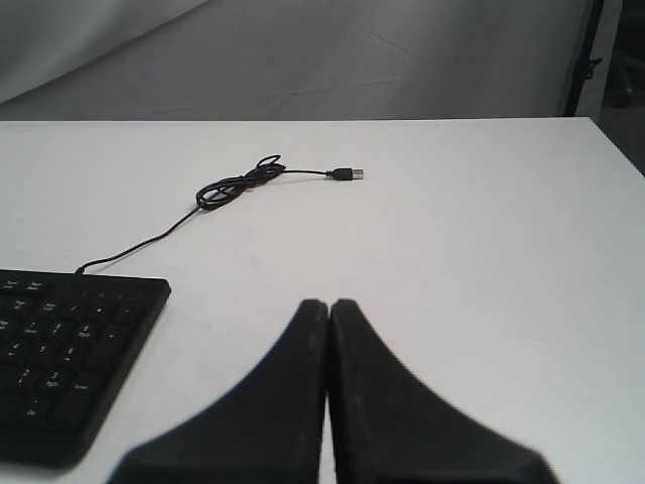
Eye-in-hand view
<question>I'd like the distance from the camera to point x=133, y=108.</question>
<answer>113.0 cm</answer>
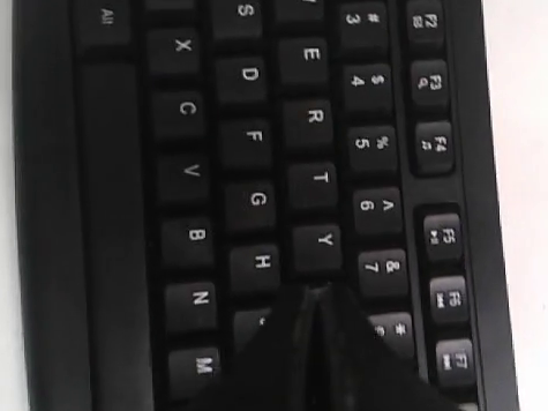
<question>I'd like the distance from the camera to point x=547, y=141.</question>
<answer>18.7 cm</answer>
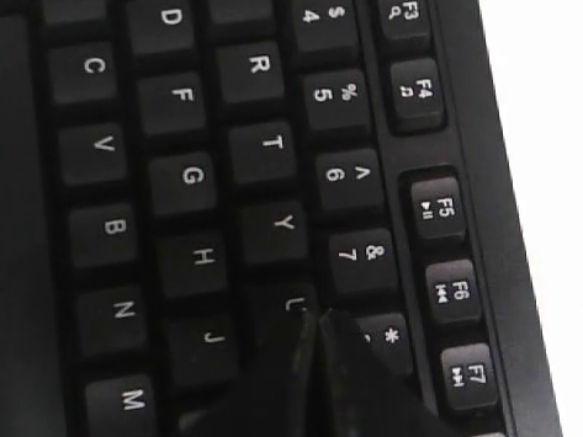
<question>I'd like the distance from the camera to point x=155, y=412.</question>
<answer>13.0 cm</answer>
